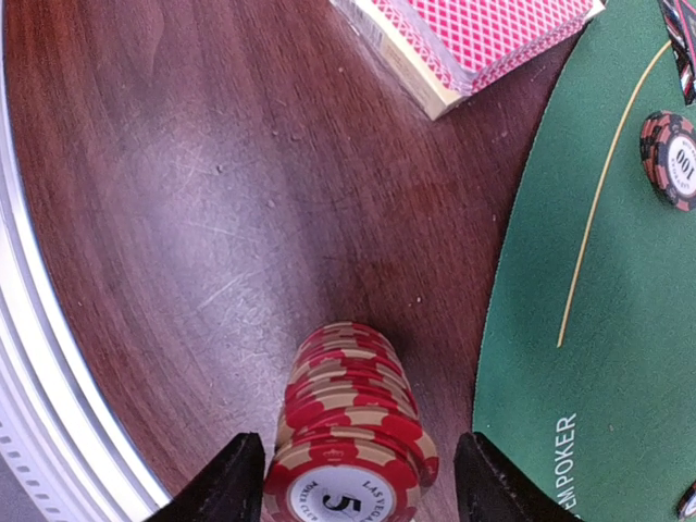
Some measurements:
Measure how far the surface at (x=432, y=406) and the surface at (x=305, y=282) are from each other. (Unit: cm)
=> 7.1
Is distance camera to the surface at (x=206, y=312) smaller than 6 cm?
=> no
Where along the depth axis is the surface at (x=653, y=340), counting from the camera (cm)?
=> 13.6
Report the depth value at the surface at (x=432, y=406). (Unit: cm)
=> 13.9
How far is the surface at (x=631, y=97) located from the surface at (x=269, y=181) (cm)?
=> 16.1
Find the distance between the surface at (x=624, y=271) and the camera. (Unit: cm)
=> 13.1
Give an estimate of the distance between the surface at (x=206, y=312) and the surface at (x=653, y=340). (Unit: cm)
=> 20.4
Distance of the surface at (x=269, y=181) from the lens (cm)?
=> 12.7
